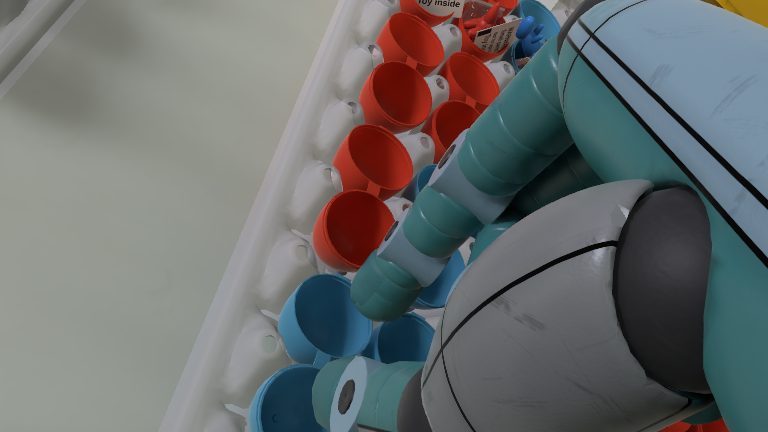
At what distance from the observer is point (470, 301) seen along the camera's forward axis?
104 mm

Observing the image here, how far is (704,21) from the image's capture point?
0.107m

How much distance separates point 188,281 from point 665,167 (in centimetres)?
18.4

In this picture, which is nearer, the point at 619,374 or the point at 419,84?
the point at 619,374

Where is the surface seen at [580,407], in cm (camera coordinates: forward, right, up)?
(9.3, 2.6, -2.5)

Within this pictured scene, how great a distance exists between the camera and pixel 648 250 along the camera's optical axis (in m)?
0.085

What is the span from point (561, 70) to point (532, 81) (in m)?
0.024

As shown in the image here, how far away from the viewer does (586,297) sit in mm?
87

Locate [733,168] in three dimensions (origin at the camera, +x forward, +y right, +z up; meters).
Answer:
(0.081, 0.040, 0.005)

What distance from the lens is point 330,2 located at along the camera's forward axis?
33.3 centimetres

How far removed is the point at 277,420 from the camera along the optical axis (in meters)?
0.235

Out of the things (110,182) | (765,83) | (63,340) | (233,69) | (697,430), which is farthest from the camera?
(697,430)

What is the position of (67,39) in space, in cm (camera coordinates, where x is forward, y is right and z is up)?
(25.3, -11.4, 6.3)

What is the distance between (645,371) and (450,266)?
0.191m

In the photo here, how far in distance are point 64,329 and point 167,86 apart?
0.330ft

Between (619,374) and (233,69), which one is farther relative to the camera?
(233,69)

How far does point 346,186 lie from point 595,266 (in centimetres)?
19.1

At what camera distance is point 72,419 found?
0.205 metres

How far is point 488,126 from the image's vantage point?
0.165 m

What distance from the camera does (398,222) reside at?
0.203 metres

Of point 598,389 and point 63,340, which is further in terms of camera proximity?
point 63,340

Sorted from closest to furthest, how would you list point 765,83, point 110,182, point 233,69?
1. point 765,83
2. point 110,182
3. point 233,69

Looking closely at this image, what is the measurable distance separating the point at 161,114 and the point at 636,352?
215 millimetres
